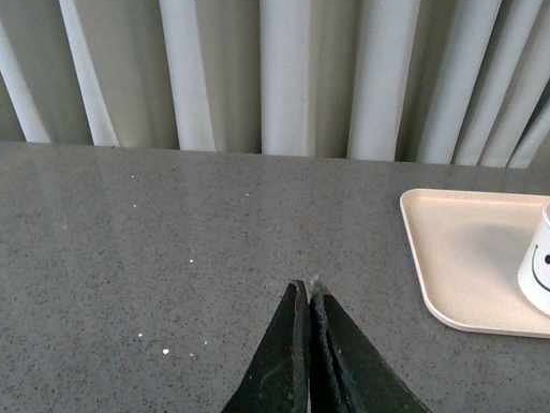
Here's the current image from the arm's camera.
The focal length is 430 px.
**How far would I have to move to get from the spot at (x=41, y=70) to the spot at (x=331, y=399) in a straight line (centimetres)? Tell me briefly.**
It's about 68.3 centimetres.

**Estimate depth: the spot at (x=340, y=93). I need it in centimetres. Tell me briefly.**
61.7 centimetres or so.

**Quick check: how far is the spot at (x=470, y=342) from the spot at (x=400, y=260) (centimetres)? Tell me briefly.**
That's roughly 11.0 centimetres.

